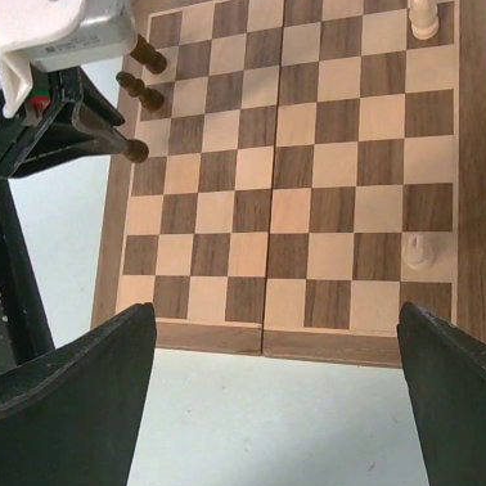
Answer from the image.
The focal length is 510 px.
### Turning the photo upside down by flipping it top to bottom, on which side would the dark brown pawn at (135,86) appear, right or left?
Options: right | left
left

### Should the camera pan left to bring the dark brown pawn at (135,86) to the centre of the shot?
Options: yes | no
yes

